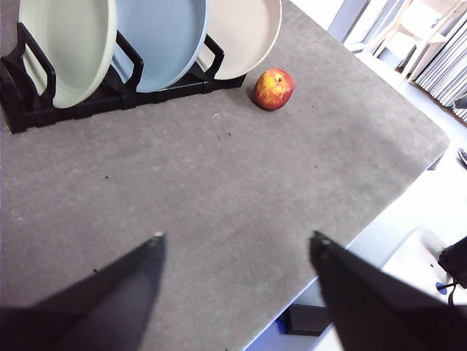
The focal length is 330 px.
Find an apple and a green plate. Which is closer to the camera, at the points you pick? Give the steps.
Apple: pixel (273, 88), depth: about 59.1 cm
Green plate: pixel (66, 47), depth: about 43.8 cm
Depths: 43.8 < 59.1
Closer: green plate
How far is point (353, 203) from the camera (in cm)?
55.7
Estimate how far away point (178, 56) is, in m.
0.485
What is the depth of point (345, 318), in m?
0.103
